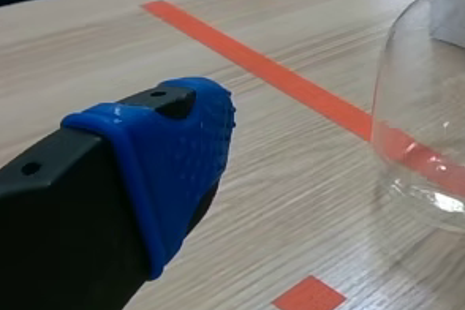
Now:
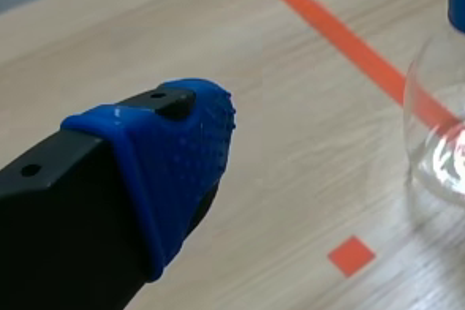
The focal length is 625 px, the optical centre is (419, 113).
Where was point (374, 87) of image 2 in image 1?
[317, 117]
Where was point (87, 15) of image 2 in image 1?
out of view
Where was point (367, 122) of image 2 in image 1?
[313, 150]
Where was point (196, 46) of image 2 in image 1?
[82, 80]
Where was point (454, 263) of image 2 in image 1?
[456, 302]
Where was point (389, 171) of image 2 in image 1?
[350, 200]
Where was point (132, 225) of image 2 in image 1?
on the gripper
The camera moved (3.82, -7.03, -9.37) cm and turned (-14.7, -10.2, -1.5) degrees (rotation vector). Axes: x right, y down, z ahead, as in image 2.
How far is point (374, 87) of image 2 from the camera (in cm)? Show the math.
Match in image 1: (317, 117)
Lens distortion: small
Corrected for the turn = (317, 117) rotated by (14.7, 10.2, 1.5) degrees = (430, -47)
Disparity in y = -47 − 87 = -134 px
Pixels from centre = -47 − 113 = -160 px
Depth = (focal length × move down − pixels from centre × move ahead) ÷ disparity = (625 × (-7.03) − (-160) × (-9.37)) ÷ (-134) = (-4393.75 − 1499.2) ÷ (-134) = -5892.95 ÷ (-134) = 44.0 cm
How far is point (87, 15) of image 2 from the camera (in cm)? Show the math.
Match in image 1: out of view, so can't triangulate
Depth ≈ 51.6 cm
